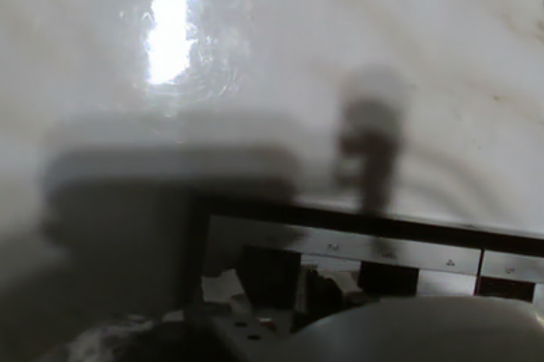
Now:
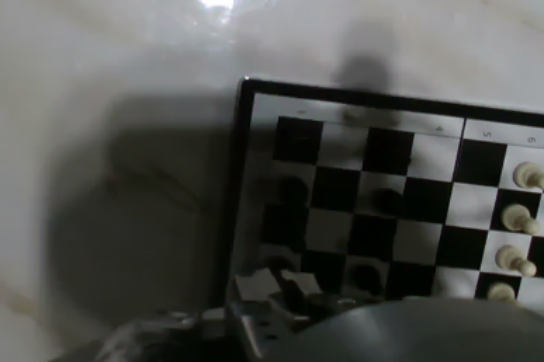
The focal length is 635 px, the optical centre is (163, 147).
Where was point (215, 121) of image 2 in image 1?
[157, 247]
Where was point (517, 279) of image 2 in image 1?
out of view
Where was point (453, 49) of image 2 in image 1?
[461, 157]
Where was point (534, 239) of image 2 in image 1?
out of view
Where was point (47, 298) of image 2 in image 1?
out of view
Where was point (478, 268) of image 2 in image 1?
out of view
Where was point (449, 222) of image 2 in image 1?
out of view
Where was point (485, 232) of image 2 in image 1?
out of view
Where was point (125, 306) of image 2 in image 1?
out of view
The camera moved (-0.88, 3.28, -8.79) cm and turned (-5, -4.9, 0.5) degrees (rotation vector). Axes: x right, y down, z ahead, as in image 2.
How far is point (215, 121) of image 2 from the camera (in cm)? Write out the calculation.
In image 1: (157, 247)
Lens distortion: small
With the camera's turn undone = (157, 247) rotated by (5, 4.9, -0.5) degrees = (212, 191)
Shift in y = 191 − 121 = 70 px
Pixels from centre = 191 − 147 = 44 px
Depth = (focal length × move down − pixels from centre × move ahead) / shift = (635 × 3.28 − 44 × (-8.79)) / 70 = (2082.8 − (-386.76)) / 70 = 2469.56 / 70 = 35.3 cm
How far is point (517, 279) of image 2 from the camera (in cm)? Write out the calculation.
In image 1: out of view, so can't triangulate
Depth by eye ≈ 34.7 cm
